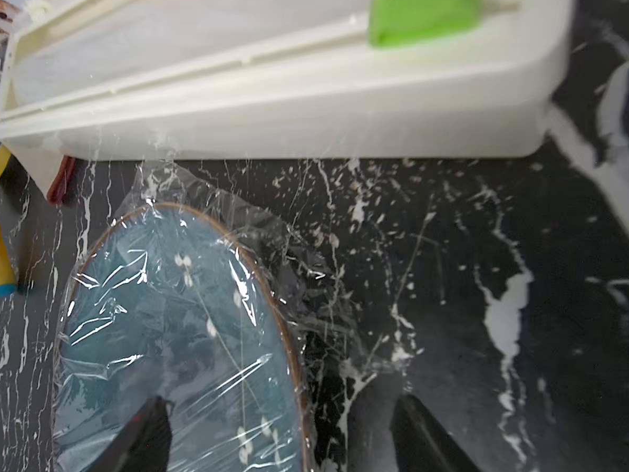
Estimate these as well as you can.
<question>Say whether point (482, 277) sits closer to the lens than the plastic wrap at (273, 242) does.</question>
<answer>Yes</answer>
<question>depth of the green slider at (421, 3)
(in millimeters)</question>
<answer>About 71mm from the camera.</answer>
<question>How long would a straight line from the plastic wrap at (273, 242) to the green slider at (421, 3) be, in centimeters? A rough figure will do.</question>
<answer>About 14cm apart.</answer>
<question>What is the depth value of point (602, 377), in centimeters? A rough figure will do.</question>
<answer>That's 12cm.</answer>
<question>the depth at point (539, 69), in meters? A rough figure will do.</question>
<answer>Point (539, 69) sits about 0.07m away.</answer>
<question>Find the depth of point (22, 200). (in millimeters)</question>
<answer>That's 388mm.</answer>
